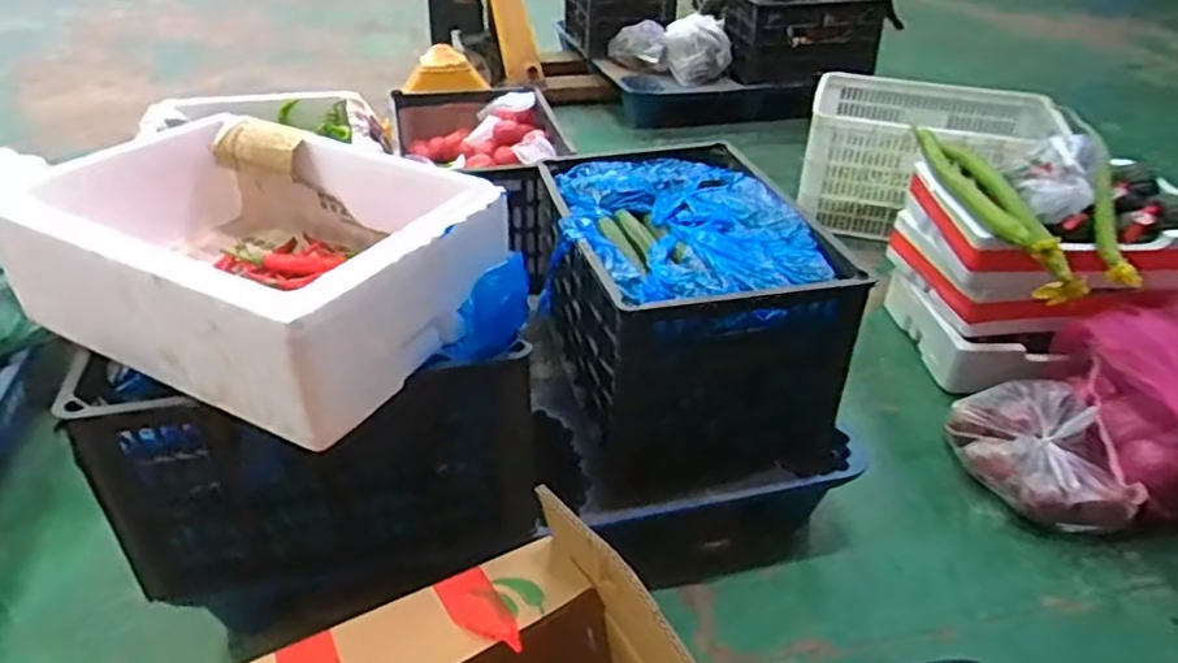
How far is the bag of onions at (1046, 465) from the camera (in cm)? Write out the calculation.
Edges: (973, 394), (1130, 525)
Actual span ≈ 34.1 cm
Span in pixels = √((1130 - 973)² + (525 - 394)²) = 204 px
Focal length ≈ 750 px
Distance from the camera = focal length · actual span / span in pixels = 750 · 34.1 / 204 = 125.4 cm
